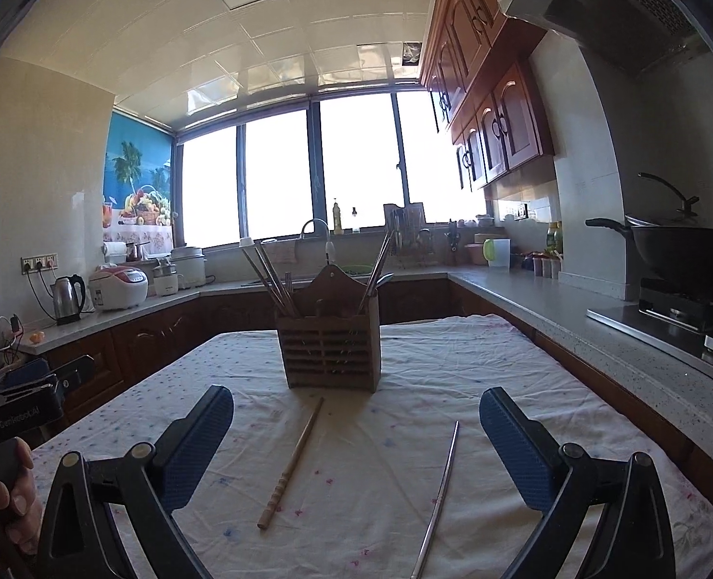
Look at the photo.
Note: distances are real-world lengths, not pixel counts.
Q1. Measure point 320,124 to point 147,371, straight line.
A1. 7.0 feet

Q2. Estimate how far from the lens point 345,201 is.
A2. 7.2 feet

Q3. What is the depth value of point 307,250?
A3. 6.8 feet

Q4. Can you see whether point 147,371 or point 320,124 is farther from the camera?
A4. point 320,124

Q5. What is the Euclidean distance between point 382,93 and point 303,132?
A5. 2.4 feet

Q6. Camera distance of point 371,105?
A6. 6.9 feet

